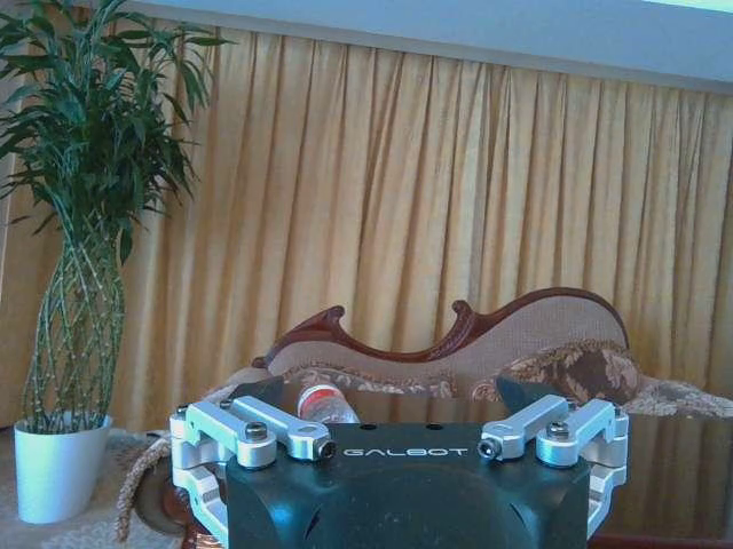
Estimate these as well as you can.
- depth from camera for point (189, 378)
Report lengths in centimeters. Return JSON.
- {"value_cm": 246}
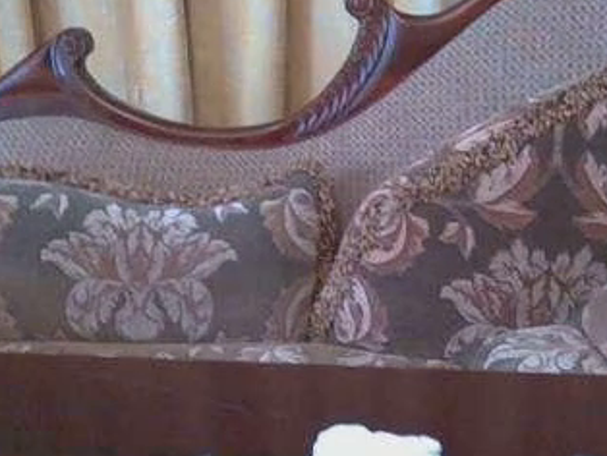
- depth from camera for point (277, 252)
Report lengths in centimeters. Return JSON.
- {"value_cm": 129}
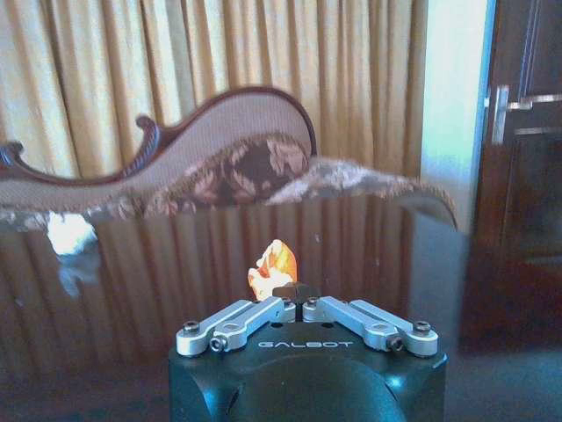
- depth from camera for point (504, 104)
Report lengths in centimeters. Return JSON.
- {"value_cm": 149}
